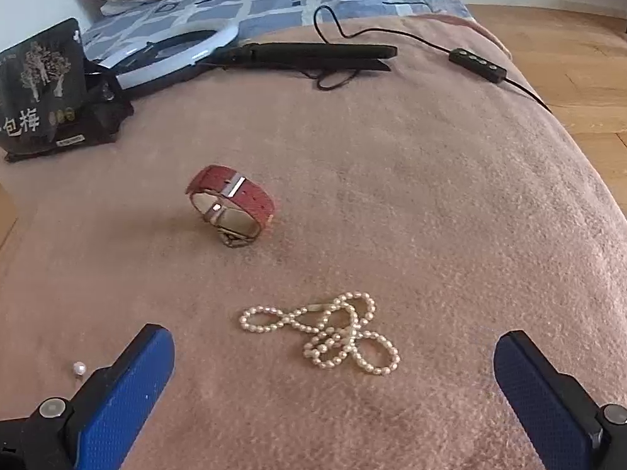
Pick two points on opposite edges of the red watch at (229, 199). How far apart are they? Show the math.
Actual span ≈ 5.8 cm
Endpoints: (201, 170), (261, 234)
Apparent span = √((261 − 201)² + (234 − 170)²) = 88 px
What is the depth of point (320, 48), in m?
0.407
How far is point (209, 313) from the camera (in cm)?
22.5
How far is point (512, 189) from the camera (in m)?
0.262
